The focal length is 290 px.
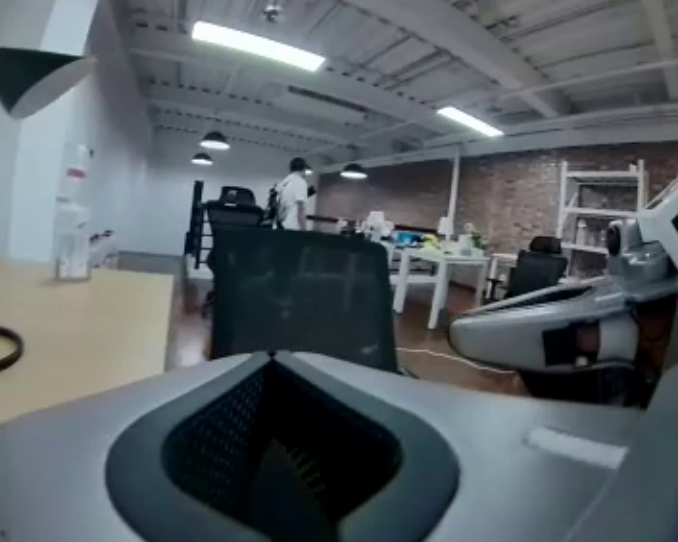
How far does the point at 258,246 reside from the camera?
27.27 inches

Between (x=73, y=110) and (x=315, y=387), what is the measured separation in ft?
9.464

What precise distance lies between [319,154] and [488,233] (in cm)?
344.0

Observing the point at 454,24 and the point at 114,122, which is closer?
the point at 454,24

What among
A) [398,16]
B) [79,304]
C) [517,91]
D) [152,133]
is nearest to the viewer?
[79,304]

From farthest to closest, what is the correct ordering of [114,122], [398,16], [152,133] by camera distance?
[152,133], [114,122], [398,16]

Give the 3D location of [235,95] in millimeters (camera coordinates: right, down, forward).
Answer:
(-1716, -3074, 4243)

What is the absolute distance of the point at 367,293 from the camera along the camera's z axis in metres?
0.822

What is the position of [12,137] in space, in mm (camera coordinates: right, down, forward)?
(-1373, -526, 657)

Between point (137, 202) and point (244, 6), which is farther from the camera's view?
point (137, 202)

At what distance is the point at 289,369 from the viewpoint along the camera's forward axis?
10.1 cm

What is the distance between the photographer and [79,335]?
0.408 meters

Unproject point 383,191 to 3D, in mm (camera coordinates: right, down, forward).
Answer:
(952, -1625, 5976)

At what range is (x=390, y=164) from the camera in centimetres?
586.0

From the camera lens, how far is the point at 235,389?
87mm

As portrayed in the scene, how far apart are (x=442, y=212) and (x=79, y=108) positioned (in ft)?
19.296

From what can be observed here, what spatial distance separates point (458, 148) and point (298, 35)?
3866mm

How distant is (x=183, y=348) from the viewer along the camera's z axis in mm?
1936

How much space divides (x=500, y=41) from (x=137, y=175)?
5.479 meters

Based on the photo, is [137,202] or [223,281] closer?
[223,281]

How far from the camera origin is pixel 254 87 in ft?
12.974

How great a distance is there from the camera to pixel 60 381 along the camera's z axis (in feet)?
0.954

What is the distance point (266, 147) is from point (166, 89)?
6.876 ft
